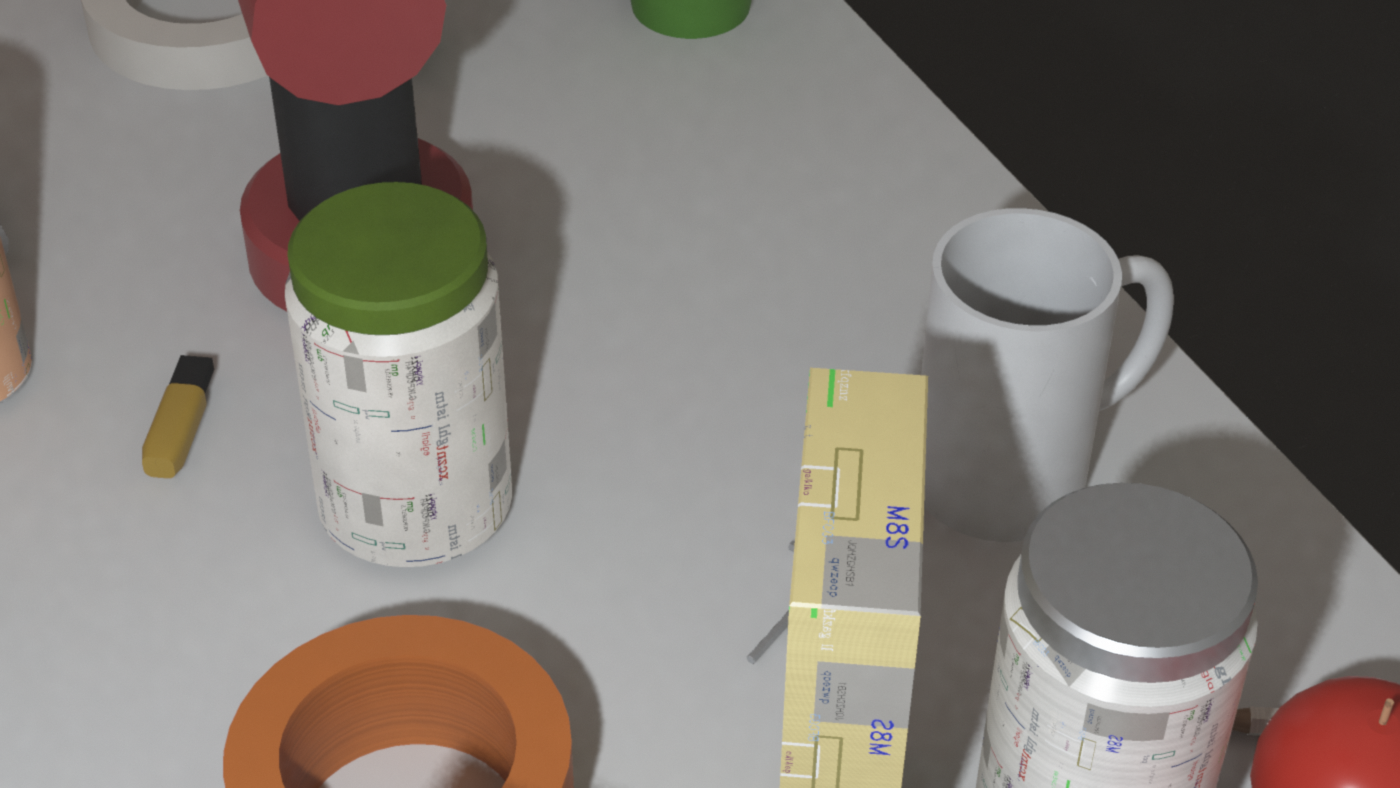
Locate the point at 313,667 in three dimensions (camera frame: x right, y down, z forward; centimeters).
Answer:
(-12.8, 9.1, 76.7)

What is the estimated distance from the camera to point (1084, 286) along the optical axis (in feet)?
2.80

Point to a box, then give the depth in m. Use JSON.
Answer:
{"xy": [855, 581], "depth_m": 0.620}

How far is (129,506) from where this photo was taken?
88.5 centimetres

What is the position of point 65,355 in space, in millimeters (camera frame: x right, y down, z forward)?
(-259, -16, 946)

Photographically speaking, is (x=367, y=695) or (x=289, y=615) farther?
(x=289, y=615)

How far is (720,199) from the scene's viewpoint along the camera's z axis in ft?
3.35

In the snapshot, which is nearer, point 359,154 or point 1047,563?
point 1047,563

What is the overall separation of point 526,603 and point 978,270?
0.683 ft

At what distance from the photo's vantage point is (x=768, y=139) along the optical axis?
1.05 m

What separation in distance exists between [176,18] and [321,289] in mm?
393

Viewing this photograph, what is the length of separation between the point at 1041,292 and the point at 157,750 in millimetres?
362

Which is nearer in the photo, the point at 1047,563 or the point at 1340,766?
the point at 1047,563

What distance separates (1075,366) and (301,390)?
274 millimetres

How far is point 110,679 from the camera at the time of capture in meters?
0.82

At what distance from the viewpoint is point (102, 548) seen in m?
0.87

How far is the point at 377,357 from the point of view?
2.569 ft

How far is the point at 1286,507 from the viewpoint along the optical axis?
89.0cm
